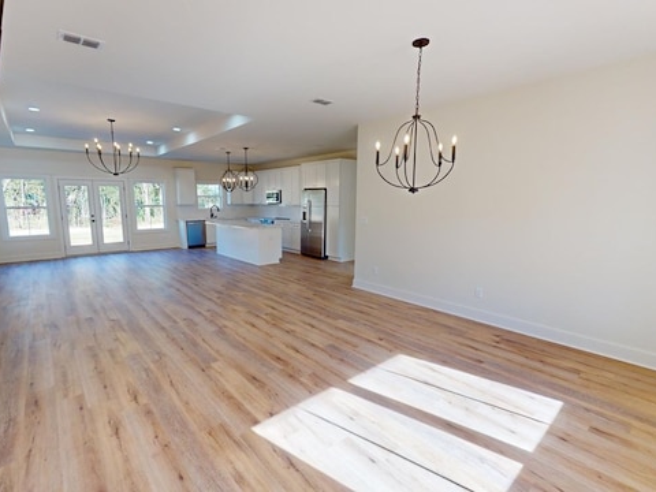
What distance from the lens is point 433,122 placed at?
4.35 meters

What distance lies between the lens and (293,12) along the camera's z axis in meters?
2.19

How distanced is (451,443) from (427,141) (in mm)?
3383

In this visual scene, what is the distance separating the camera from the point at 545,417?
7.93 ft

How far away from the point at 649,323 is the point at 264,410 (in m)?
3.26

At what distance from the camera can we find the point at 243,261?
25.1 ft

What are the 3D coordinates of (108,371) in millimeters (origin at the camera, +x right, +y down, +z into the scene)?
(-1813, 1030, 2755)

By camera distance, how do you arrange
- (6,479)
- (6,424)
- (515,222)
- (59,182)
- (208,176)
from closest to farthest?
1. (6,479)
2. (6,424)
3. (515,222)
4. (59,182)
5. (208,176)

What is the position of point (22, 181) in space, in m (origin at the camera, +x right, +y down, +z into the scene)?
(-6.75, -1.43, 7.23)

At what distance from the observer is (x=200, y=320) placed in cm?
395

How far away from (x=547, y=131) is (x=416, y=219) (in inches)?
65.8

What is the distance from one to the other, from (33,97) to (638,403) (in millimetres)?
6748

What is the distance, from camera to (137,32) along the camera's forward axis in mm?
2336

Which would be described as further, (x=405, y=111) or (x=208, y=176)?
(x=208, y=176)

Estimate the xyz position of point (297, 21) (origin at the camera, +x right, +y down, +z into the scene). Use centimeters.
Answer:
(-21, -147, 229)

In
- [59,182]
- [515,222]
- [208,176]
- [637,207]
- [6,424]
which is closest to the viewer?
[6,424]

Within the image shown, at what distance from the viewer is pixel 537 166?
3622 mm

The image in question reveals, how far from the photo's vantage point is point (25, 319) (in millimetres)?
3822

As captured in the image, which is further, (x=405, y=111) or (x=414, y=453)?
(x=405, y=111)

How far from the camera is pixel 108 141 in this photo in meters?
7.50

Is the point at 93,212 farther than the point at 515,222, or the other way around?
the point at 93,212

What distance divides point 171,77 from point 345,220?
525 centimetres

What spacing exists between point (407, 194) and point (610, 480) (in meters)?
3.39
